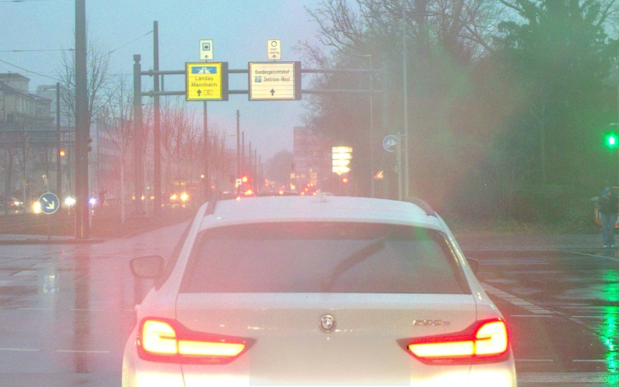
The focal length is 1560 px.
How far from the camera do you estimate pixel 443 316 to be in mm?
6470

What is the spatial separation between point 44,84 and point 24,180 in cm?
276

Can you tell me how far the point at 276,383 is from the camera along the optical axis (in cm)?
633

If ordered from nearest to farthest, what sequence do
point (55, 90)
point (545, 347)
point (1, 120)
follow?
1. point (545, 347)
2. point (55, 90)
3. point (1, 120)

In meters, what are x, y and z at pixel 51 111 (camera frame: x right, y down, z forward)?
(-8.09, -2.55, 48.97)

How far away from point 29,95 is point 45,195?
2.87 meters

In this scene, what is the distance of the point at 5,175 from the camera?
160ft

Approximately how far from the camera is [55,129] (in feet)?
147

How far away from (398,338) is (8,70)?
3918 cm

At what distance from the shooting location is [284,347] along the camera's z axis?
21.1 ft

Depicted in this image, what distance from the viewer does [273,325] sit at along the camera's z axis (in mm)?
6458

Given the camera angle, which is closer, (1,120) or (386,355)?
(386,355)

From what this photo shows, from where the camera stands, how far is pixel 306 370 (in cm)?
641

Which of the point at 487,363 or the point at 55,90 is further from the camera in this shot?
the point at 55,90

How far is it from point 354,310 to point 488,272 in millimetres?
587

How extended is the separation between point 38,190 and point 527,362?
38779 millimetres

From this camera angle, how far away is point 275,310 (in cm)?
646

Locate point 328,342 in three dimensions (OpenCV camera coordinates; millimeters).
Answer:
(77, 612, 6444)

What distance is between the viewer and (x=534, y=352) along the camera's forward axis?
21.1 feet

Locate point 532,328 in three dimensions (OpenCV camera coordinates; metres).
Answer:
(0.92, 0.55, 6.47)

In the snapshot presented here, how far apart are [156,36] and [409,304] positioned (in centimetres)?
6330

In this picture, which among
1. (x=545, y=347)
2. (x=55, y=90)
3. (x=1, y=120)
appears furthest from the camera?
(x=1, y=120)
